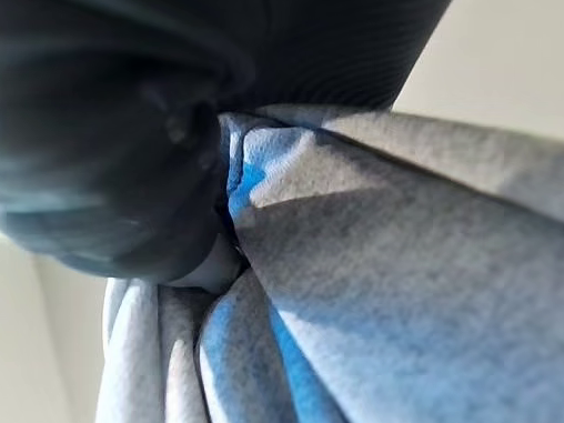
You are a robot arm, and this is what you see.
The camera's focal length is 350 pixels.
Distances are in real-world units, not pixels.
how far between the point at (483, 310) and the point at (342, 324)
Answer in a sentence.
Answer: Between the point at (483, 310) and the point at (342, 324), the distance is 3.3 cm.
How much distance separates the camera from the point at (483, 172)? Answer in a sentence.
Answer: The point at (483, 172) lies at roughly 7.8 cm from the camera.
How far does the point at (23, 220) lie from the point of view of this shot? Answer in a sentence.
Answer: From where the picture was taken, the point at (23, 220) is about 7.9 cm away.
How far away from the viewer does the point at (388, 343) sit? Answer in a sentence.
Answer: The distance between the lens and the point at (388, 343) is 8.7 cm.
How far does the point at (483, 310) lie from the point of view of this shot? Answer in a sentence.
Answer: The estimated depth of the point at (483, 310) from the camera is 7.7 cm.
